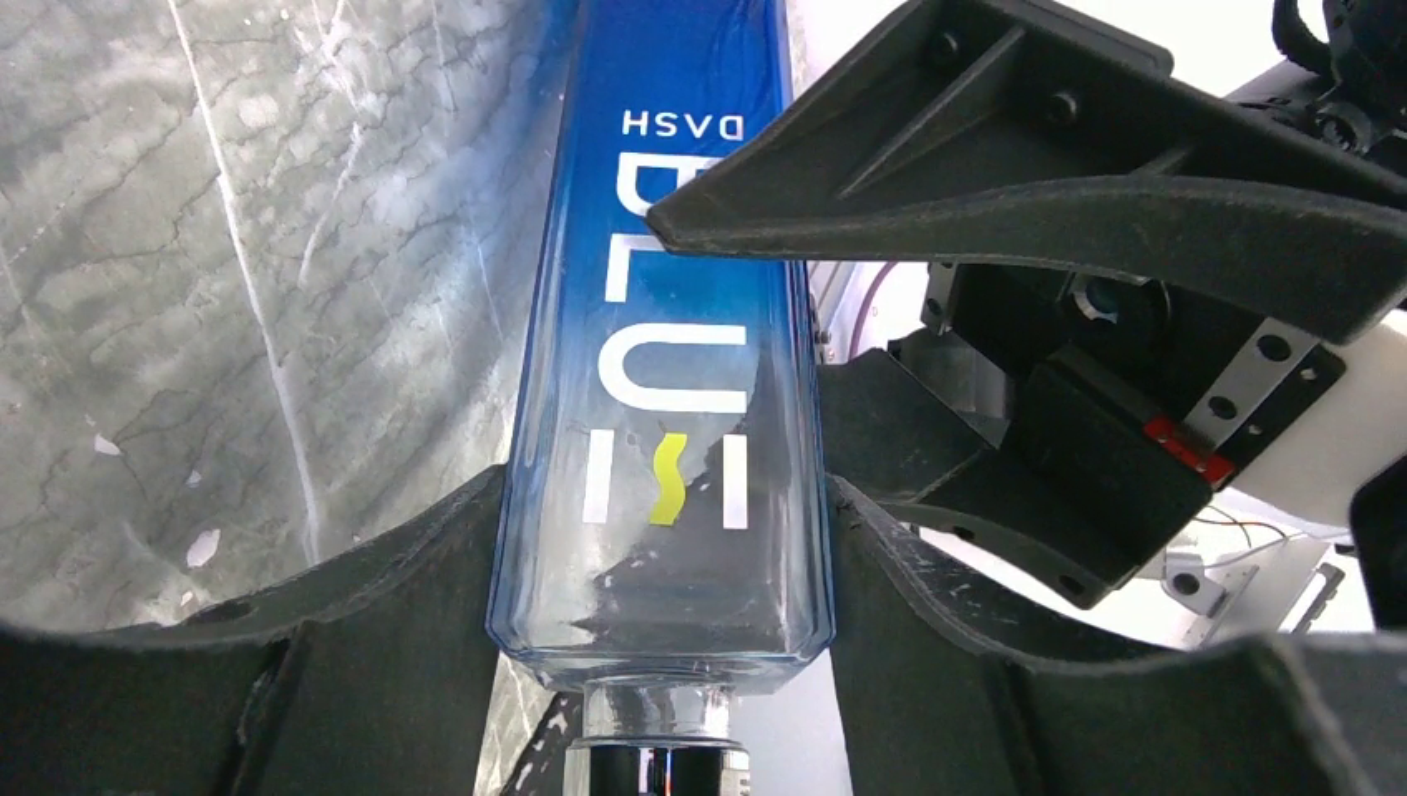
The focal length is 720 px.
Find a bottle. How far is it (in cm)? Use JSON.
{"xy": [661, 612], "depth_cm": 11.8}
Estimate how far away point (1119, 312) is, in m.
0.173
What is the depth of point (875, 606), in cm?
10.0
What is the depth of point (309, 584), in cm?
8.5
